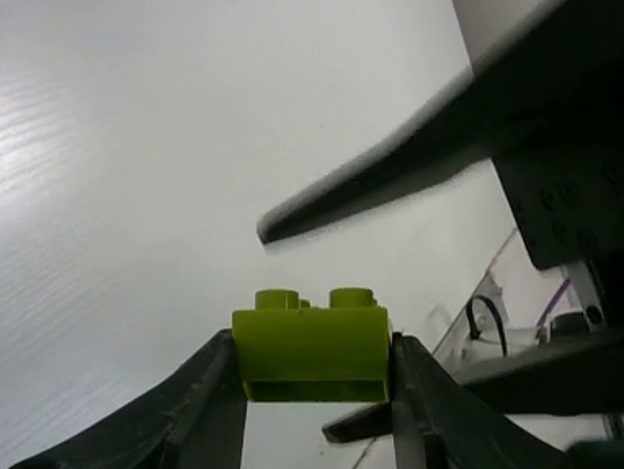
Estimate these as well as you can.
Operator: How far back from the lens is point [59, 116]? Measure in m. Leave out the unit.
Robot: 0.338
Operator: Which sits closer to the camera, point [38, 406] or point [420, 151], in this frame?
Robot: point [420, 151]
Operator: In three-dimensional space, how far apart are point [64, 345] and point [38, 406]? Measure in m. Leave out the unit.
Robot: 0.031
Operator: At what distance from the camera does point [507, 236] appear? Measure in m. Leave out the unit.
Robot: 0.764
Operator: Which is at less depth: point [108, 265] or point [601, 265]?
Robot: point [601, 265]
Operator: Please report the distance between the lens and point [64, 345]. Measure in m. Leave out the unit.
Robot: 0.321
